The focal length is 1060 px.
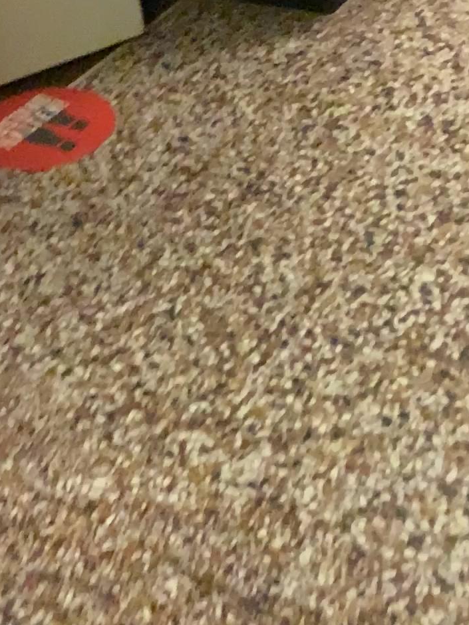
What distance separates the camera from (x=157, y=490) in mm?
1469

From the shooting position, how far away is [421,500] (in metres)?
1.41

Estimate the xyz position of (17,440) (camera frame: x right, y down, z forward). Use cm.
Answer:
(-32, 19, 156)

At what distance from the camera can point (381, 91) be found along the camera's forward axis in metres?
2.15

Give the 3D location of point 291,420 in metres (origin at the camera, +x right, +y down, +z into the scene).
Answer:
(0.08, 0.16, 1.54)

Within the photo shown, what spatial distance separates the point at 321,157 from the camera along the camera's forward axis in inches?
79.1

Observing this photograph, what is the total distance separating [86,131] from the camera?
215 cm

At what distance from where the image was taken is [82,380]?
64.6 inches

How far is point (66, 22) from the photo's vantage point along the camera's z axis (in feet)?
7.46

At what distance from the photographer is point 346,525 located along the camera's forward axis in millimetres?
1394

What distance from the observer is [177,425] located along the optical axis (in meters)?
1.55
